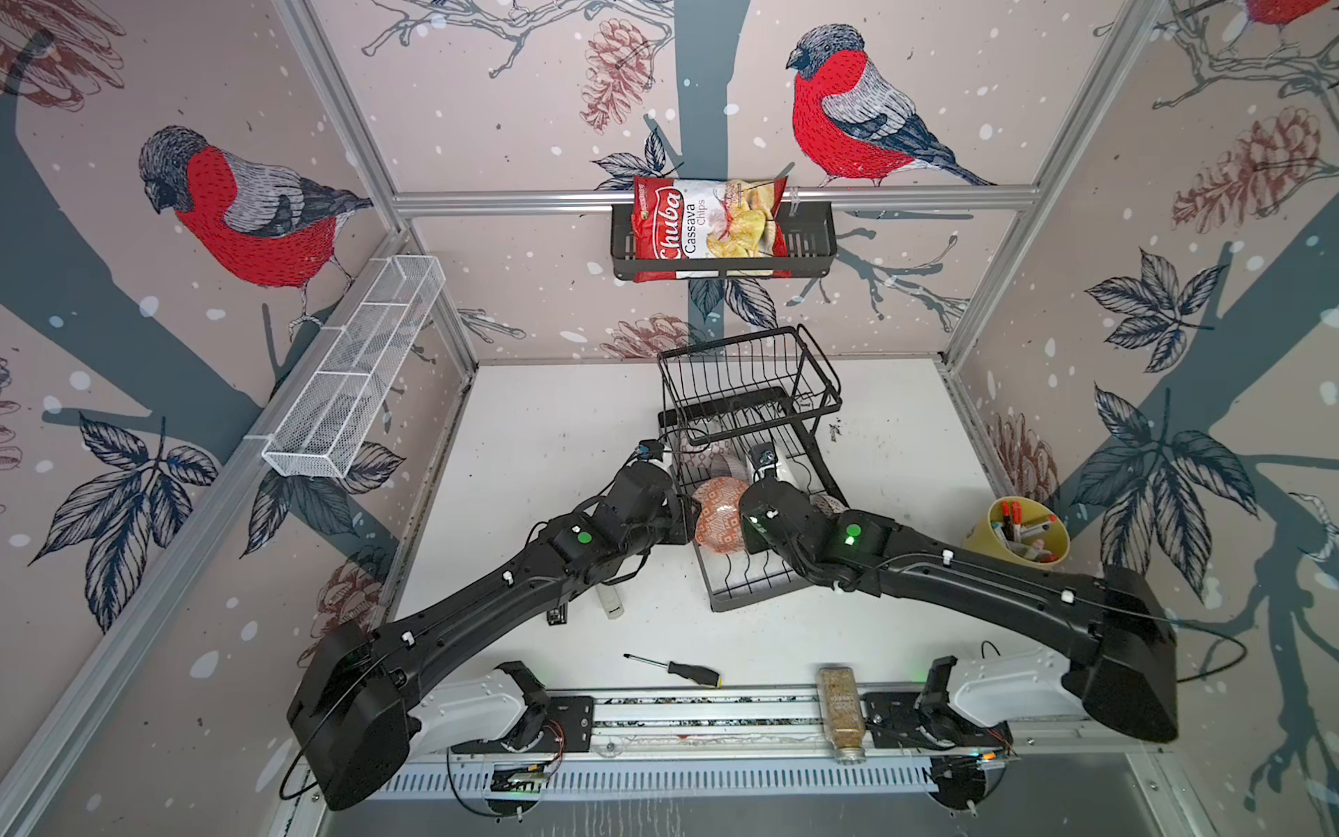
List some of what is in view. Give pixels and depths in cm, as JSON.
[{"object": "grain filled jar", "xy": [840, 713], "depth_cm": 71.3}, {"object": "black yellow screwdriver", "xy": [709, 678], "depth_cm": 77.4}]
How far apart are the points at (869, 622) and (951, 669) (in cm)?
18.6
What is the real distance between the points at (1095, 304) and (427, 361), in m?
1.270
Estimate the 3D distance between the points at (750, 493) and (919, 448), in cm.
61.7
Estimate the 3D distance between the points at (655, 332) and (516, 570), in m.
0.793
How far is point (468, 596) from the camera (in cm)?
48.2
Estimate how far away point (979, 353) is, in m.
1.177
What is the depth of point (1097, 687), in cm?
42.3
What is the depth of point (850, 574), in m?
0.531
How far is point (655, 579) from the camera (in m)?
0.894
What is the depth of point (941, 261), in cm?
107.6
